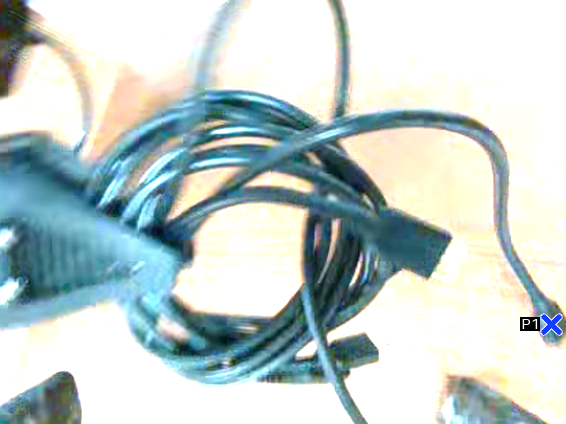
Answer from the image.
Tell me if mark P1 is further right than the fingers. yes
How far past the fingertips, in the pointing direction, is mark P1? approximately 13.6 centimetres
